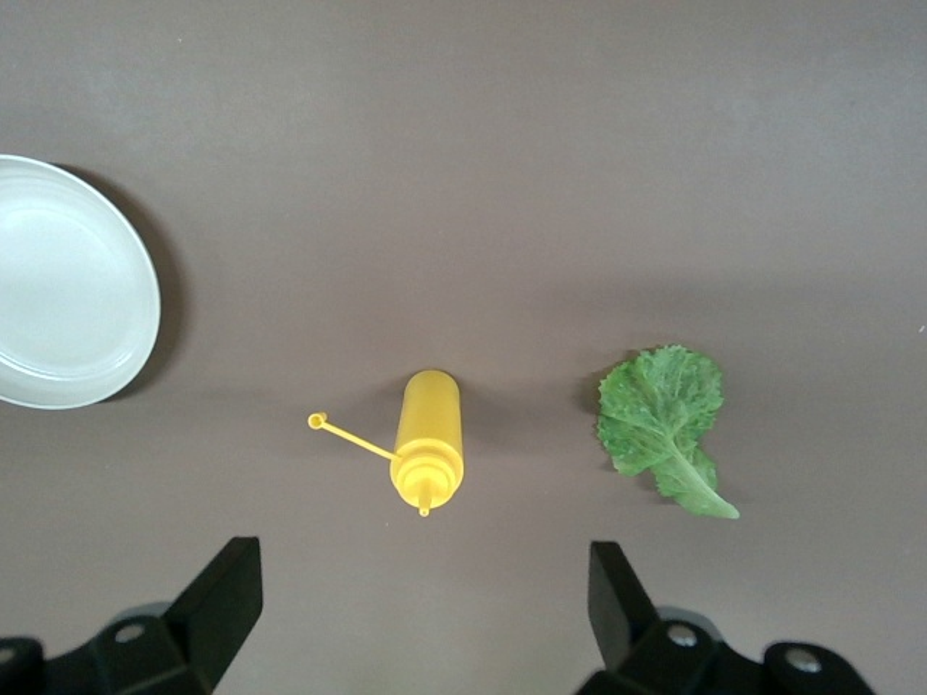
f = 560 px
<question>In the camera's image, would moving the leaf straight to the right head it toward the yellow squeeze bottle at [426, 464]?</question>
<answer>No</answer>
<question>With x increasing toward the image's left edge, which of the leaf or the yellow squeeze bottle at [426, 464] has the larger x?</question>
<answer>The yellow squeeze bottle</answer>
